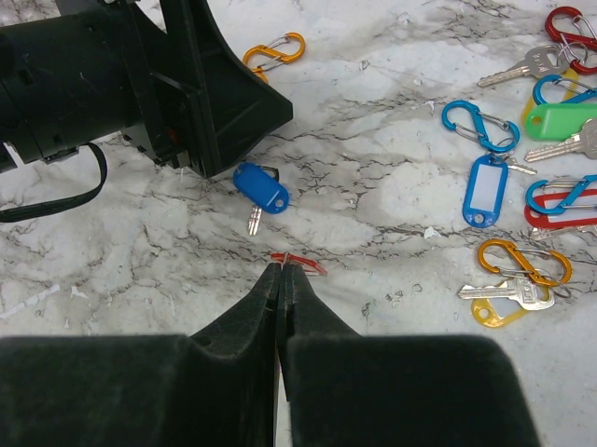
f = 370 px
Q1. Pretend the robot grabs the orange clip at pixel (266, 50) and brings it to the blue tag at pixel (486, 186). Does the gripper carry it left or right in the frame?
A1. right

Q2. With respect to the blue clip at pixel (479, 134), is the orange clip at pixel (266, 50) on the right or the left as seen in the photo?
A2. left

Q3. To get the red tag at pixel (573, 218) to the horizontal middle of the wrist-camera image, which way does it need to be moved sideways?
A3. left

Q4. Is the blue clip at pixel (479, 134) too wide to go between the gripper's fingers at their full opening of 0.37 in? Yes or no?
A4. yes

